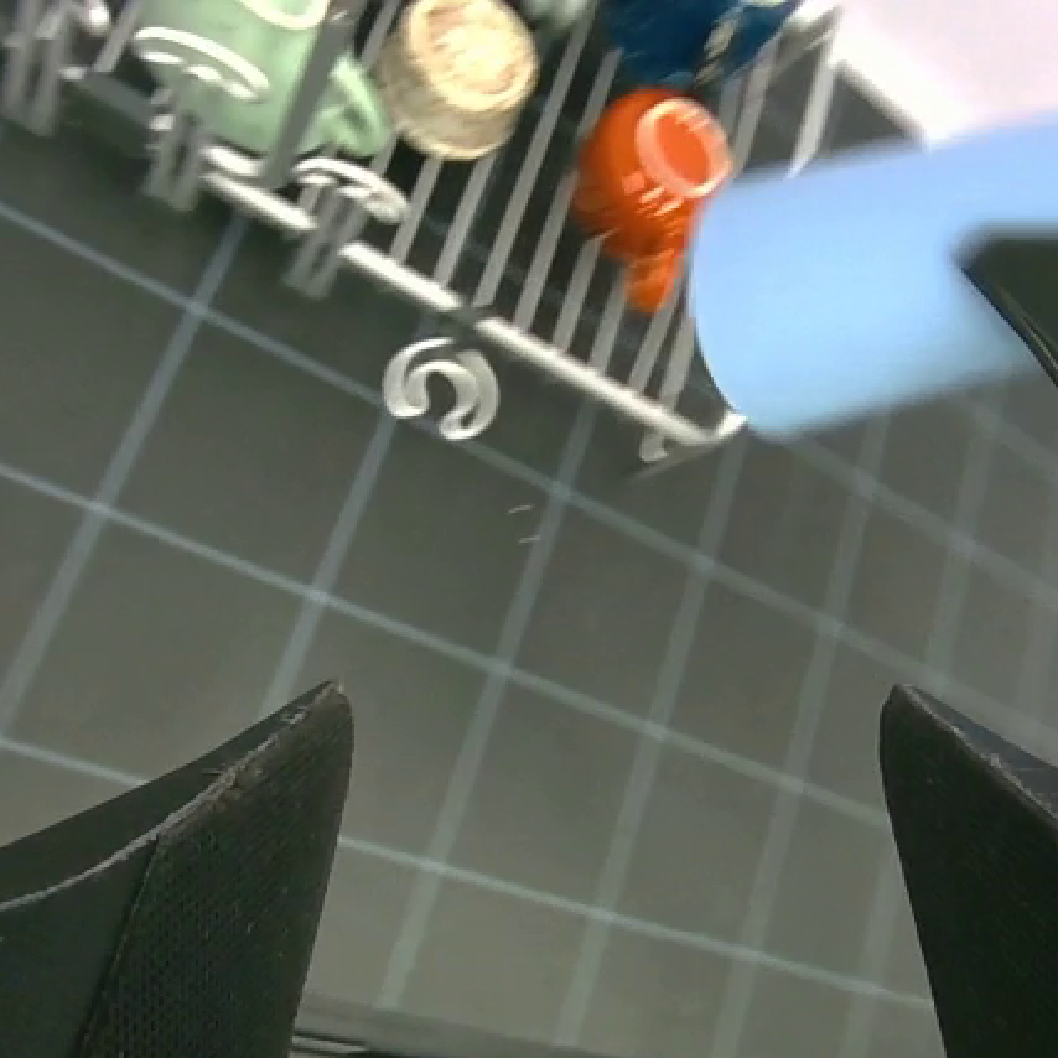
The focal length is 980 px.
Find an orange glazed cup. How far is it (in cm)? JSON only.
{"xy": [652, 159], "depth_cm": 48.6}
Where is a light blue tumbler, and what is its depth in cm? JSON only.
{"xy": [836, 308], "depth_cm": 28.5}
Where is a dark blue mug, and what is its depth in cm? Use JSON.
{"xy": [680, 43], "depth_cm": 52.7}
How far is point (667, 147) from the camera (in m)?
0.490
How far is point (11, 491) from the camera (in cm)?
41.9
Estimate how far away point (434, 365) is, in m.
0.451
